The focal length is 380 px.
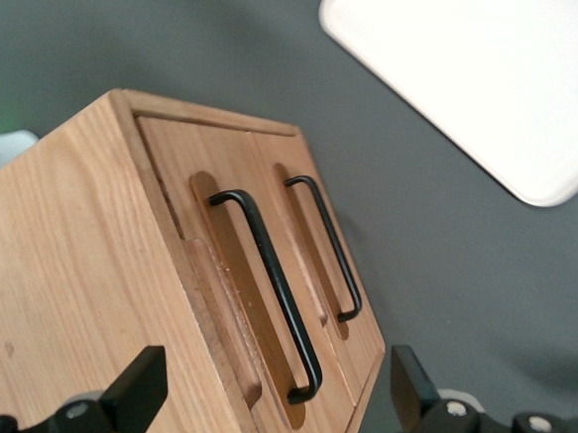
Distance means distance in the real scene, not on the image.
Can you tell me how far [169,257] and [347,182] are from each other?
35.4cm

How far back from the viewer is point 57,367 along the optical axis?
27.2 cm

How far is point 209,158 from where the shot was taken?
30.6 cm

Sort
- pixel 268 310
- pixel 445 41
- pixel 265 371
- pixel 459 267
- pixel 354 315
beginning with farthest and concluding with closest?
pixel 459 267 → pixel 445 41 → pixel 354 315 → pixel 268 310 → pixel 265 371

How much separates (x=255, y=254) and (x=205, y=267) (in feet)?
0.195

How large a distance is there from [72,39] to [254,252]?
61.3 centimetres

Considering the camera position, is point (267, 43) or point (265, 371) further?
point (267, 43)

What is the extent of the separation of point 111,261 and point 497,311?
46.3 cm

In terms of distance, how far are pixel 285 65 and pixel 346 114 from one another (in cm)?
11.3

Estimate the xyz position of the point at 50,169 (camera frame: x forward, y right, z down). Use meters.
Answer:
(0.257, -0.160, -0.031)

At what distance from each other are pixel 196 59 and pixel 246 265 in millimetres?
424

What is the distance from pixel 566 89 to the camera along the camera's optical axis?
1.370ft

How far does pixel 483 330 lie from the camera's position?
1.627 ft

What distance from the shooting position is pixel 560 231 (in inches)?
17.44

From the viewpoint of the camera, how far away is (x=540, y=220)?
44.9 cm

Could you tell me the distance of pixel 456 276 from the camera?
0.499 meters

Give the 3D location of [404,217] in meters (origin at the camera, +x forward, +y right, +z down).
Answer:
(0.512, 0.157, 0.001)

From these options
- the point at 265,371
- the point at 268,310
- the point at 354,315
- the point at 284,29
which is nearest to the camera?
the point at 265,371

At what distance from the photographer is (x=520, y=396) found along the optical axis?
49.1cm

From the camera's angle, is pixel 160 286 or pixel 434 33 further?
pixel 434 33

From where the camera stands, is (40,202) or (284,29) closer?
(40,202)

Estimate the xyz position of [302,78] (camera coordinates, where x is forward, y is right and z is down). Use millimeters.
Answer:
(533, 19, -192)

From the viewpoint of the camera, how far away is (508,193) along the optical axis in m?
0.458
